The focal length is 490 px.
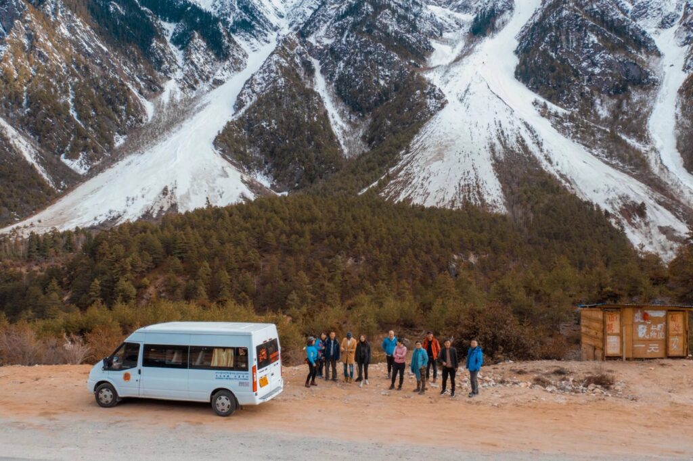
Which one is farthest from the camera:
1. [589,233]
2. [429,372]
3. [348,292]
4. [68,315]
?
[589,233]

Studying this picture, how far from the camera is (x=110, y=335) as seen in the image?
24172 millimetres

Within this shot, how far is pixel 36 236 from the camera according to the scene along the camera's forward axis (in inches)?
3034

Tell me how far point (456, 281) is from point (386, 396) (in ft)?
122

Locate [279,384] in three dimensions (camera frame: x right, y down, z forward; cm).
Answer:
(-174, 399, 1280)

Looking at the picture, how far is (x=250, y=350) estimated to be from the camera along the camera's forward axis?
1159 centimetres

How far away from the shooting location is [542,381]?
15484 millimetres

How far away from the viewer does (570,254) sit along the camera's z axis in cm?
6400

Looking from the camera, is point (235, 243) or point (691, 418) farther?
point (235, 243)

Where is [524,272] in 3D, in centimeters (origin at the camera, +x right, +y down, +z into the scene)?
(1885, 447, 5225)

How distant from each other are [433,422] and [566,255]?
5868 centimetres

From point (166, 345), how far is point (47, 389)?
18.4 feet

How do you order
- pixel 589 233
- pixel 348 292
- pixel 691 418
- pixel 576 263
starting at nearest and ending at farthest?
1. pixel 691 418
2. pixel 348 292
3. pixel 576 263
4. pixel 589 233

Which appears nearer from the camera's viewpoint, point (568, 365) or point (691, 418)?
point (691, 418)

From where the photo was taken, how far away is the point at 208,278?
48.7 metres

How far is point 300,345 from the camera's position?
23656mm

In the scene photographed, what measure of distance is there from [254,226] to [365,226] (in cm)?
1358

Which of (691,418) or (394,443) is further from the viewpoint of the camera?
(691,418)

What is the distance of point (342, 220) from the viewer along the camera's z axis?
205 feet

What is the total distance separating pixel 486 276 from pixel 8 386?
162ft

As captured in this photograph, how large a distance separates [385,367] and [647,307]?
9585 mm

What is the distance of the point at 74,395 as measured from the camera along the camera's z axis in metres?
13.9

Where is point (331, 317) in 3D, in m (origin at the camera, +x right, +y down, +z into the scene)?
(-0.97, 5.78, 32.84)
